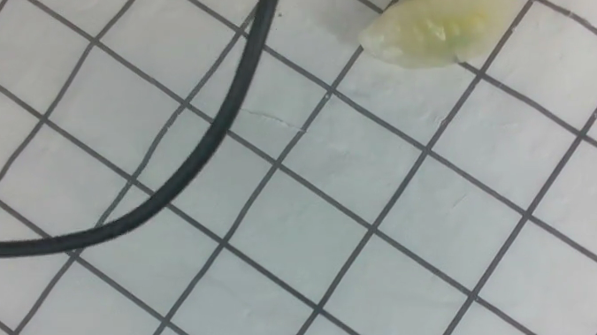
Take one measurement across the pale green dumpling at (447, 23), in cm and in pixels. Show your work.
Real size ≈ 6.9 cm
Edges: (366, 51), (516, 1)
Size in the image = √((516 - 366)² + (51 - 1)²) = 158 px
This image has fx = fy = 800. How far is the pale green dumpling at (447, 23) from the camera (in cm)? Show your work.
Distance from the camera = focal length × real size / size in the image = 800 × 6.9 / 158 = 34.9 cm
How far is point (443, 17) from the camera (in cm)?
32.0
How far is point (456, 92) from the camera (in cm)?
33.6
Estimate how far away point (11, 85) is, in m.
0.35
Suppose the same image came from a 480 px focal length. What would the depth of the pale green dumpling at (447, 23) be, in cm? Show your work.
Distance from the camera = focal length × real size / size in the image = 480 × 6.9 / 158 = 21.0 cm
